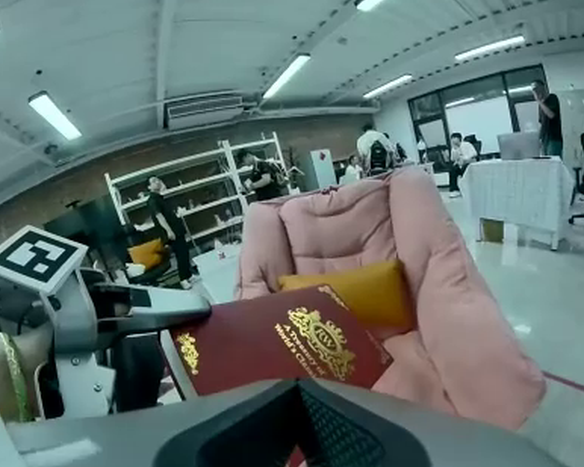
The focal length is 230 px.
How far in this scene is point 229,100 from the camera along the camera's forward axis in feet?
12.613

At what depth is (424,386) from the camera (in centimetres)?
36.2

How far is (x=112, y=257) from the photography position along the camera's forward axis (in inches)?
129.65

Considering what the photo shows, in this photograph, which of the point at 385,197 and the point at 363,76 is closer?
the point at 385,197

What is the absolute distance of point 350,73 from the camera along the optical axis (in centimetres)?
418.2

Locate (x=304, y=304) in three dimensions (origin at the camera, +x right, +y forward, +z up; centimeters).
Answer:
(1.8, 31.7, -10.2)

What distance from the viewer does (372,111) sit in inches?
224.34

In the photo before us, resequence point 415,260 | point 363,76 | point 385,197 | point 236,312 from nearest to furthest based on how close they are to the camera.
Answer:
point 236,312
point 415,260
point 385,197
point 363,76

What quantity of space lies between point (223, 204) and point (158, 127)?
1.972m

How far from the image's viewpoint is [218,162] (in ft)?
14.190

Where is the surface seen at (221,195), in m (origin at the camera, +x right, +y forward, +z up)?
(-1.341, 4.326, 0.737)

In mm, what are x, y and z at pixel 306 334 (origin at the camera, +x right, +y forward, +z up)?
(18, 270, -129)

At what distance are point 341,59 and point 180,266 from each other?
4.224 m

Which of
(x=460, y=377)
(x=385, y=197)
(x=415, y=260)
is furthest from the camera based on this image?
(x=385, y=197)

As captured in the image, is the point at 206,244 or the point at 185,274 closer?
the point at 185,274

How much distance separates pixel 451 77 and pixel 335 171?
3456 mm

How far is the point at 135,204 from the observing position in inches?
134.37

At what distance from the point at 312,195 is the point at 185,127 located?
436.2 cm

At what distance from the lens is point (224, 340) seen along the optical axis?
20.2 centimetres

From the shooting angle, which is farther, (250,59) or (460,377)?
(250,59)

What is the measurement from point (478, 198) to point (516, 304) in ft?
3.654

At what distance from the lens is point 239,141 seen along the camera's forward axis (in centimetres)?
458.7

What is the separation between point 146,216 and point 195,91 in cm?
226.1
